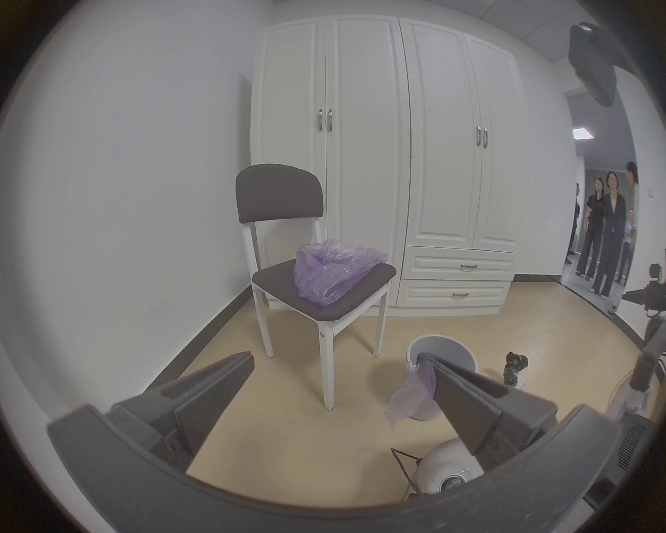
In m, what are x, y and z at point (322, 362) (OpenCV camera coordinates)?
(-0.029, 0.255, 0.449)

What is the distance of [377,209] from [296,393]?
0.873 meters

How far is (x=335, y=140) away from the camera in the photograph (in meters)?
0.730

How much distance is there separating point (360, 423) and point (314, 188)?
910 mm

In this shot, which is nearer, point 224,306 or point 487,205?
point 487,205

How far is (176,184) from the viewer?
0.587m

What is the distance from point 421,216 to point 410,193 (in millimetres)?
128

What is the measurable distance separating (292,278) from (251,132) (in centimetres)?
81.3

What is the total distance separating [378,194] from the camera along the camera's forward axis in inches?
31.60

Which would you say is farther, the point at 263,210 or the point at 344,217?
the point at 344,217

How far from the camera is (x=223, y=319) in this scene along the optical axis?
0.942 m

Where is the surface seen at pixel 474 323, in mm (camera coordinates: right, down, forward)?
(875, 346, 912)

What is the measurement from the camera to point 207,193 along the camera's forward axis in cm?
78.5

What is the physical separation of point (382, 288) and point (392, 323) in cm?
49.1

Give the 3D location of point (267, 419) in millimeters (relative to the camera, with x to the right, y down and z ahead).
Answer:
(-226, 524, 487)

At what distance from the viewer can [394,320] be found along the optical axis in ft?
3.337

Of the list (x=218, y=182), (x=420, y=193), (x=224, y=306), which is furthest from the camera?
(x=224, y=306)

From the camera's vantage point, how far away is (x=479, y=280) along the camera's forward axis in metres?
0.889

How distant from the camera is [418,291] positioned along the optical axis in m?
0.961

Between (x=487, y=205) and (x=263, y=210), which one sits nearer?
(x=263, y=210)

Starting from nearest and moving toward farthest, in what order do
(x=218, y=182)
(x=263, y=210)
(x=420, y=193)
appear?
(x=263, y=210) → (x=420, y=193) → (x=218, y=182)

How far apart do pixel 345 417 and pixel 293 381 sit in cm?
25.1

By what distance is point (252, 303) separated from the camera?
1.190m
